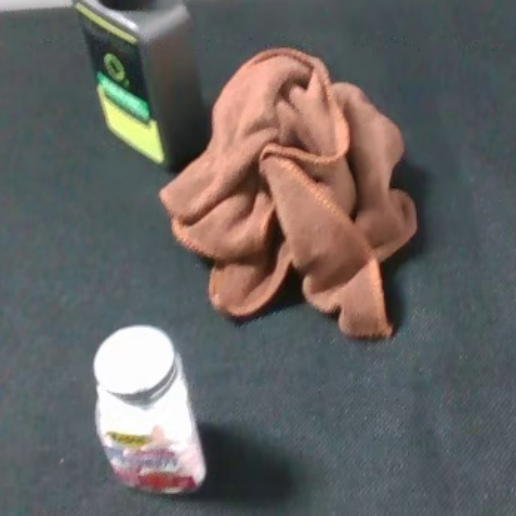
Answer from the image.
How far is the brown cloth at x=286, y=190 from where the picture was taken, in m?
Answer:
Around 0.441 m
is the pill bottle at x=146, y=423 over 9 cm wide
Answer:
No
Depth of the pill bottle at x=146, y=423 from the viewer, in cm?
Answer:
Around 36.1 cm
